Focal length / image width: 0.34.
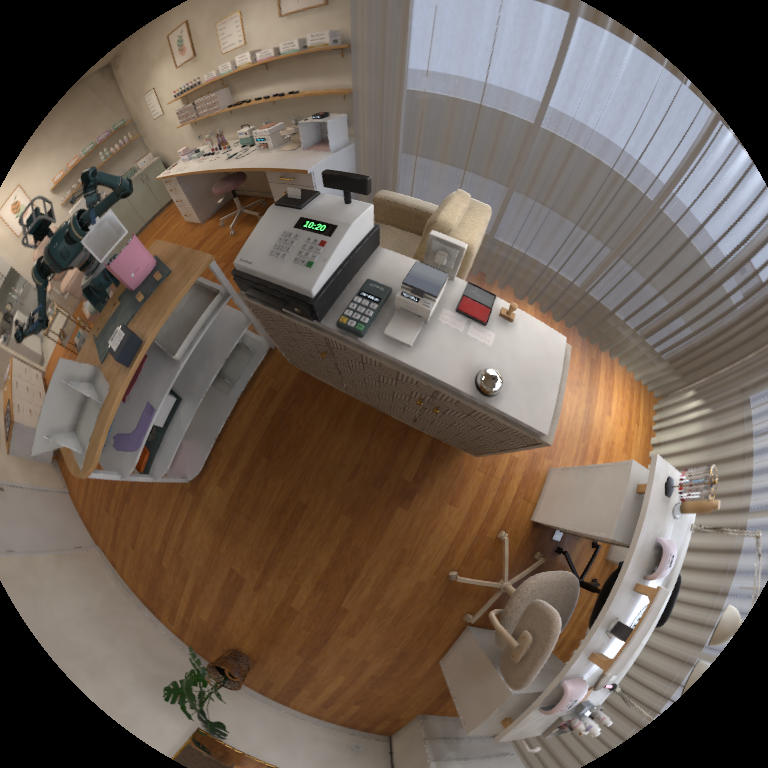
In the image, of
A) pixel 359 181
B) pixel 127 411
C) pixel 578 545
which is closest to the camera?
pixel 359 181

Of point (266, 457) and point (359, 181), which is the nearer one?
point (359, 181)

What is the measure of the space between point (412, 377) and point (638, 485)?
1148 mm

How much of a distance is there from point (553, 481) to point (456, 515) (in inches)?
25.57

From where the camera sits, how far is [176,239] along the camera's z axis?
6.694ft

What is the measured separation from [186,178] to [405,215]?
2.452 metres

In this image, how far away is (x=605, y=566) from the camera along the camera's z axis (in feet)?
3.721

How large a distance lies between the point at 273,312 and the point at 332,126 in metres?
1.369

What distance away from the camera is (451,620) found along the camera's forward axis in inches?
42.94

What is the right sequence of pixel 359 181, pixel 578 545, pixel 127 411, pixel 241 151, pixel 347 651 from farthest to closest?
1. pixel 241 151
2. pixel 578 545
3. pixel 347 651
4. pixel 127 411
5. pixel 359 181

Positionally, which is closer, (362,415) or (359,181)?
(359,181)

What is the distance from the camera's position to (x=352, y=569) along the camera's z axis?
1206 millimetres

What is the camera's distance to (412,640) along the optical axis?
41.00 inches

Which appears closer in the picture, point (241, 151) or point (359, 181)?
point (359, 181)

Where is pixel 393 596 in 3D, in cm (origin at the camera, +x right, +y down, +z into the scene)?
(5.5, 123.1, 115.4)

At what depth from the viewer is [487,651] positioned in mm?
780

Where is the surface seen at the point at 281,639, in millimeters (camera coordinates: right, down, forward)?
(-662, 1649, 998)

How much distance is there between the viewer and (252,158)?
122.3cm

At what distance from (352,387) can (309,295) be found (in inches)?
24.78

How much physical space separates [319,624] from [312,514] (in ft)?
2.511

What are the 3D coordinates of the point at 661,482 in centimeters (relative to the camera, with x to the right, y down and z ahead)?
(116.9, 41.5, 58.1)

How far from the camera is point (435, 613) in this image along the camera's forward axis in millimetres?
1112

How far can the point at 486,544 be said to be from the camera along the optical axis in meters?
1.258
